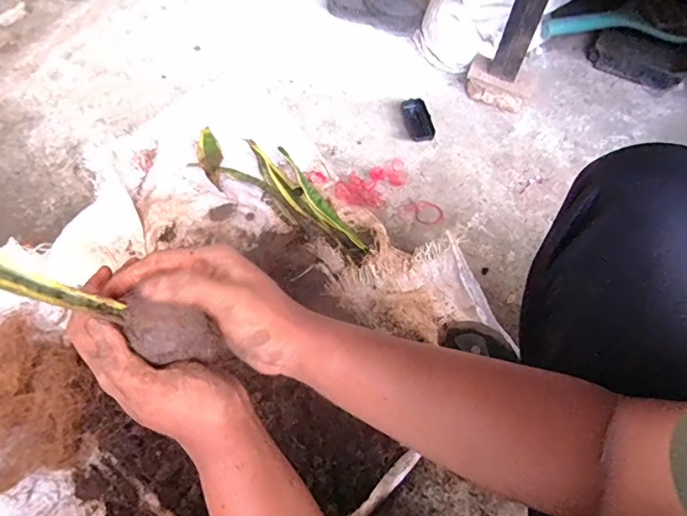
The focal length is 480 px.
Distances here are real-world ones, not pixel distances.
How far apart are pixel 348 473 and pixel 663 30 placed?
1.072 metres

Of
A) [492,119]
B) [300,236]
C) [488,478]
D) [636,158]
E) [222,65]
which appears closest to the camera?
[488,478]

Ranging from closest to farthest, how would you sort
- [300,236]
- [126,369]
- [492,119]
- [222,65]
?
[126,369] < [300,236] < [492,119] < [222,65]

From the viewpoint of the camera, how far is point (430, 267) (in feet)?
2.732

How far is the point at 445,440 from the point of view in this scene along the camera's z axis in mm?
356

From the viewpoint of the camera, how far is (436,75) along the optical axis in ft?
3.502

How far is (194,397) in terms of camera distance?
0.323 metres

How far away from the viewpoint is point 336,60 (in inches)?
43.36

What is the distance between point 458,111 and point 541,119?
6.78 inches

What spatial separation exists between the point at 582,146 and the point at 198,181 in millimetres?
772

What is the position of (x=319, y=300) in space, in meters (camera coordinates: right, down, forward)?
(-0.041, 0.069, 0.808)

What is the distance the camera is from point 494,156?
967 millimetres

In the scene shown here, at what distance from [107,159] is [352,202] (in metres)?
0.466

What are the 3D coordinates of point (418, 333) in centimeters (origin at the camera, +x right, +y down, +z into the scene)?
(11.9, 12.0, 77.3)

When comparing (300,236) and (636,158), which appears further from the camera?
(300,236)

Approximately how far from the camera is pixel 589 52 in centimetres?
107.5

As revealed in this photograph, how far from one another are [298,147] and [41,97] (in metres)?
0.598

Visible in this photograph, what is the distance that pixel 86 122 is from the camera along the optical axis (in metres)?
1.026

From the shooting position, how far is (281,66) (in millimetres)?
1098

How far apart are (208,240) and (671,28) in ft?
3.394

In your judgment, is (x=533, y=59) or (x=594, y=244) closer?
(x=594, y=244)

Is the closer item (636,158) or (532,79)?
(636,158)

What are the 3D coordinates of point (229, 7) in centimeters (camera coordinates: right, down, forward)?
(-28.9, -63.6, 121.4)
